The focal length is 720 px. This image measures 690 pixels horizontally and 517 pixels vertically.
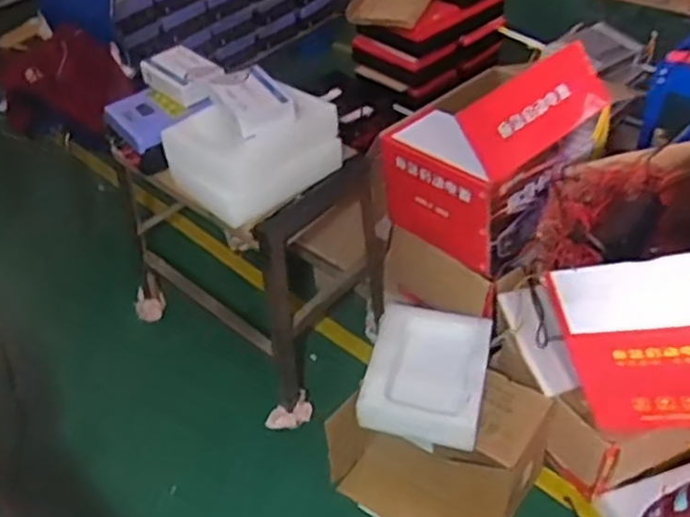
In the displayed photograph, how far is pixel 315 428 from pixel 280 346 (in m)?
0.23

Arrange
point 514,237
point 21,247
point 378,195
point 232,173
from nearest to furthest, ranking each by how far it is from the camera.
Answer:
point 232,173
point 514,237
point 378,195
point 21,247

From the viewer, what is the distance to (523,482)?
5.252ft

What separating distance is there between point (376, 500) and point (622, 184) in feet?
2.70

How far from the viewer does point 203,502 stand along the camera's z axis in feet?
4.96

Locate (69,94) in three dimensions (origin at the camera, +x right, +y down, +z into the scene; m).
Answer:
(-0.790, -0.471, 1.950)

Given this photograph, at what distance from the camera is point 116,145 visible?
1.57 metres

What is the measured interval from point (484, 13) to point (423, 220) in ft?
3.03

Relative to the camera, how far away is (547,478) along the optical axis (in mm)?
1656

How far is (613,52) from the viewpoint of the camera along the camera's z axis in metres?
2.18

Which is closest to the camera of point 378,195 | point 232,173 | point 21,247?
point 232,173

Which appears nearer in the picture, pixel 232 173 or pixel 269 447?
pixel 232 173

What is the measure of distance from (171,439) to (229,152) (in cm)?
66.9

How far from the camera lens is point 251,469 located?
1605mm

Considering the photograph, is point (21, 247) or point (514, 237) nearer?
point (514, 237)

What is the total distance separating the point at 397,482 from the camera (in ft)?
5.36

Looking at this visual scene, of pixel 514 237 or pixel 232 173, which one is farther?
pixel 514 237

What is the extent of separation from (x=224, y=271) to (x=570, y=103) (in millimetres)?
1093

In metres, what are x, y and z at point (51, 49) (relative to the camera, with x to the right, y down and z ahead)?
(-0.910, -0.650, 2.094)

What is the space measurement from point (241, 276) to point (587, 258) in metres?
1.13

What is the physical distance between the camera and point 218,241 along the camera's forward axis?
2.24m

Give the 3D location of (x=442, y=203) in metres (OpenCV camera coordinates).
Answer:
(0.199, -0.118, 1.559)

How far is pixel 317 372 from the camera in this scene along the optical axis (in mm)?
1858
